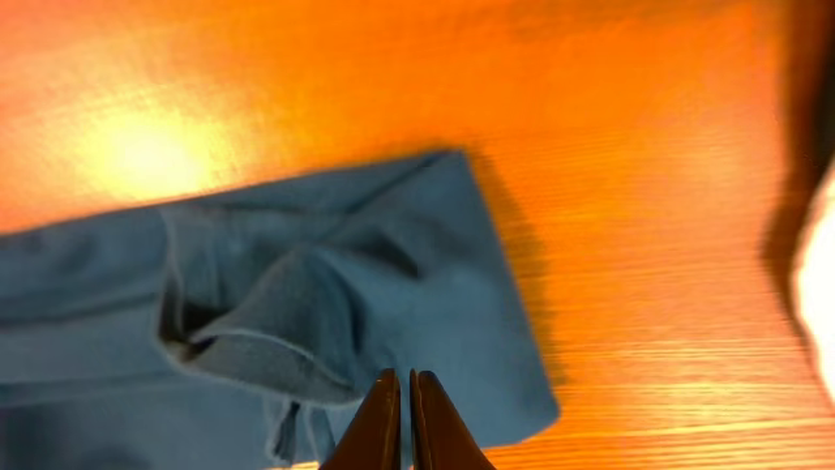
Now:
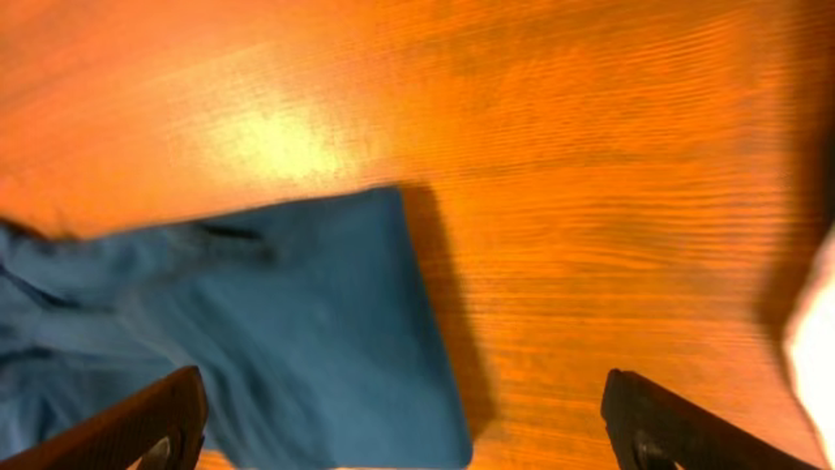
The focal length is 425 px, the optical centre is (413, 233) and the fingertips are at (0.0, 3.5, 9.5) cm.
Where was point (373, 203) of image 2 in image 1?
[446, 166]
